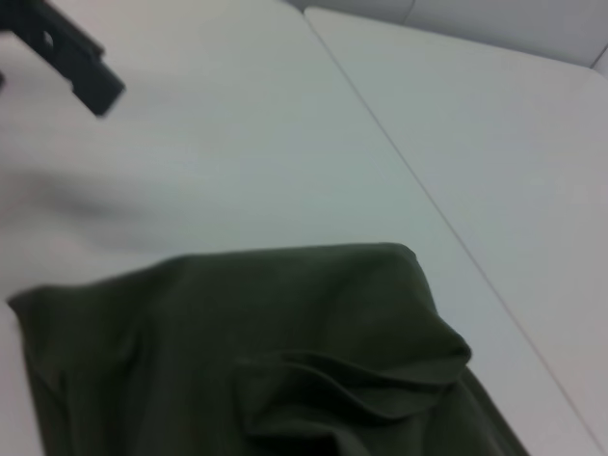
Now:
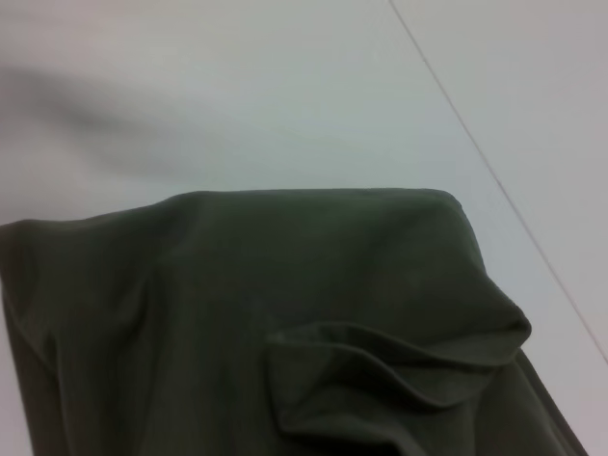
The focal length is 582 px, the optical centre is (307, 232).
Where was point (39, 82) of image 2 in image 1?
[52, 174]
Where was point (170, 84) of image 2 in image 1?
[161, 169]
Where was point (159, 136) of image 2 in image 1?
[153, 212]
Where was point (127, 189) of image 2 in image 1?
[126, 257]
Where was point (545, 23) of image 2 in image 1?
[500, 94]
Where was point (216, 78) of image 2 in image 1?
[201, 162]
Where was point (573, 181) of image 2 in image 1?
[527, 231]
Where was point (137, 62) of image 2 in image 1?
[133, 153]
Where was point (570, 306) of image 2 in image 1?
[525, 339]
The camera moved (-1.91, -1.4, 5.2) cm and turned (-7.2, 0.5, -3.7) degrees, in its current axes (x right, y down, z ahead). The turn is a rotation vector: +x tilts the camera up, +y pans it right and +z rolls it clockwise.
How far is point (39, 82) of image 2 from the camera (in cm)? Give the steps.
In image 1: (52, 174)
Lens distortion: small
Without the rotation = (52, 174) rotated by (7.2, -0.5, 3.7) degrees = (47, 81)
Shift in x = 47 - 39 = 8 px, too small to triangulate
Depth by eye ≈ 30.4 cm
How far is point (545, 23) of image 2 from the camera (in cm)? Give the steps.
In image 1: (500, 94)
Lens distortion: small
Without the rotation = (500, 94) rotated by (7.2, -0.5, 3.7) degrees = (513, 28)
Shift in x = 513 - 545 = -32 px
Pixels from centre = 513 - 307 = 206 px
Depth = (focal length * move right - pixels from centre * move ahead) / shift = (582 * (-1.91) - 206 * 5.2) / (-32) = (-1111.62 - 1071.2) / (-32) = -2182.82 / (-32) = 68.2 cm
